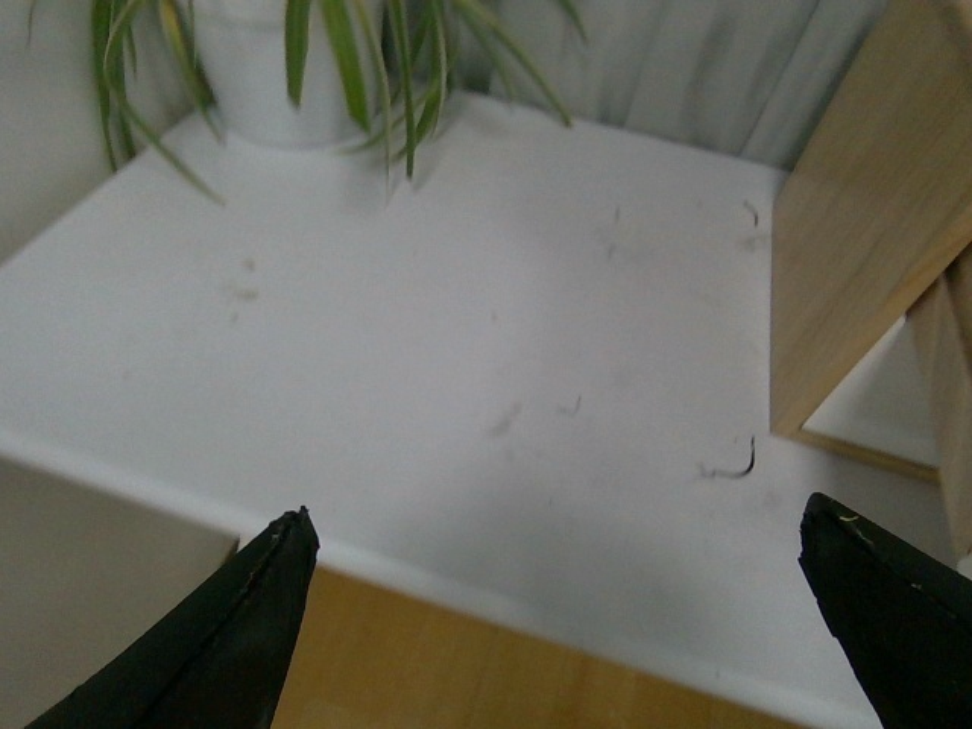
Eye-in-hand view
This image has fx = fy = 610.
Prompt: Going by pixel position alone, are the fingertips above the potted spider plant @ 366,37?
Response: No.

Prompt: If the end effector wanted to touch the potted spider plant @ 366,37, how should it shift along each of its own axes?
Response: 3.7 inches to the left, 2.4 inches up and 16.7 inches forward.

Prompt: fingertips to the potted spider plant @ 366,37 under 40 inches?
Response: Yes.

